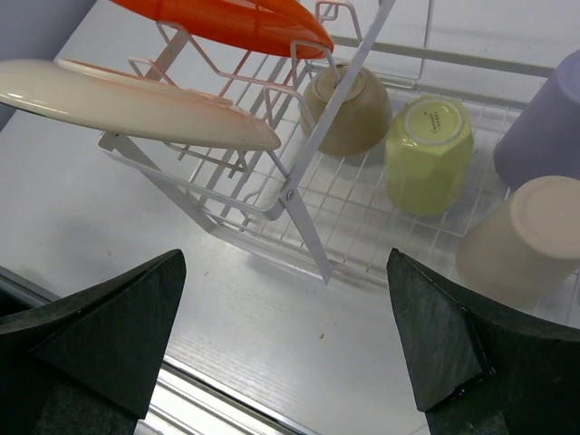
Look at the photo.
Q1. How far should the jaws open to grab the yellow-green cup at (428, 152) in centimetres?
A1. roughly 7.5 cm

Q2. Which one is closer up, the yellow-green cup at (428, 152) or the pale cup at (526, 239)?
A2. the pale cup

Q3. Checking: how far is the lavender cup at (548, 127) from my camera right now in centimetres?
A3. roughly 29.4 cm

